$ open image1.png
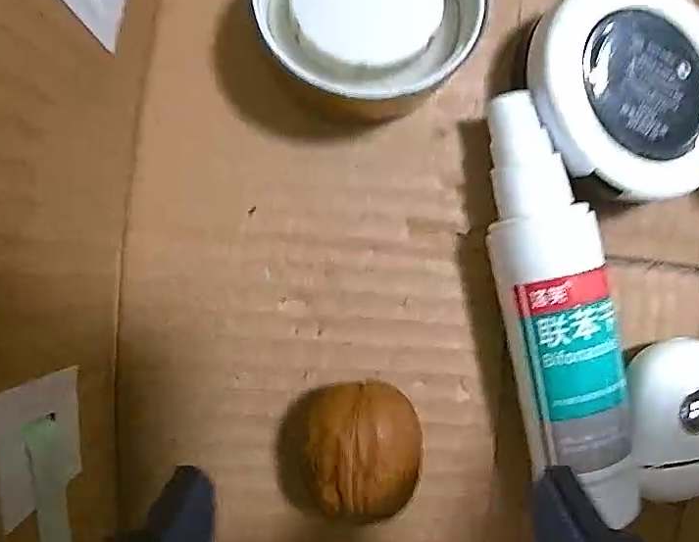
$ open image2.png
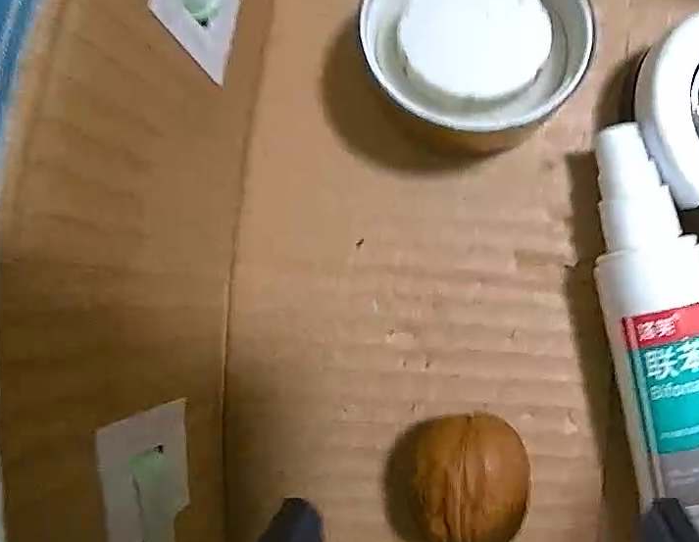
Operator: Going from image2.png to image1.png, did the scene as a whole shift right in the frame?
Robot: No.
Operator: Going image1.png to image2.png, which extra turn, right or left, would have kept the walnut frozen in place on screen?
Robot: Right.
